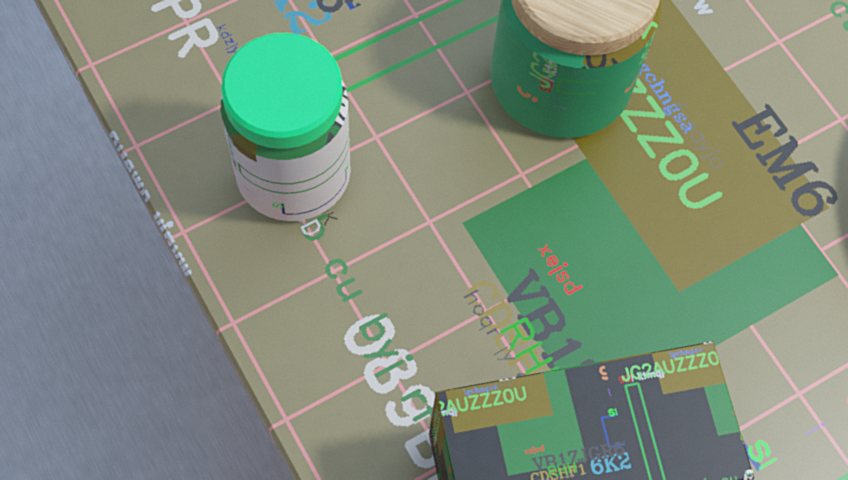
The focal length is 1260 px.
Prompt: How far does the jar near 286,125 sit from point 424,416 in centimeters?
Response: About 16.0 cm, straight-line.

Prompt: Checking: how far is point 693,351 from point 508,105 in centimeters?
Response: I'd say 18.5 cm.

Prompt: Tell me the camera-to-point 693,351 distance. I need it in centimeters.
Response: I'd estimate 56.4 cm.

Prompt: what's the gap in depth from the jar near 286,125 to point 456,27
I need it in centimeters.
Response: 13.7 cm.

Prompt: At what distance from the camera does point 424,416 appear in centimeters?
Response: Roughly 62.5 cm.

